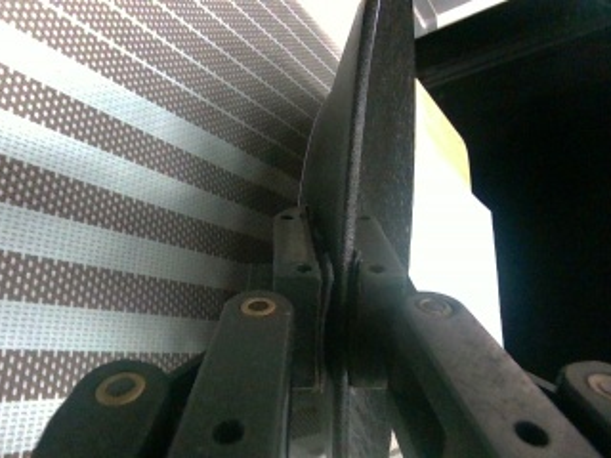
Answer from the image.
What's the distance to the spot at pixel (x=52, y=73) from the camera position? 10.8 centimetres
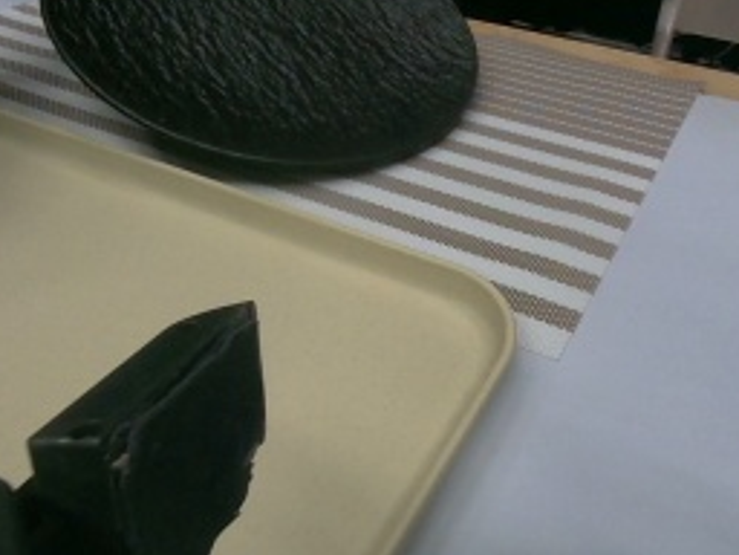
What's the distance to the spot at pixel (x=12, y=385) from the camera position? 20.4 centimetres
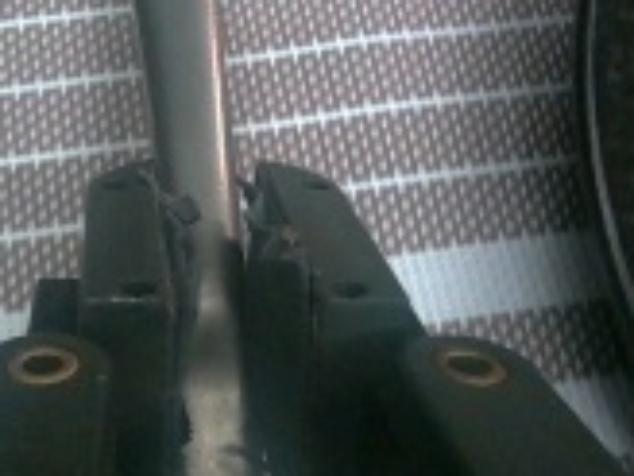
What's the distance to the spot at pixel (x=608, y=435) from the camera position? 13.5 centimetres
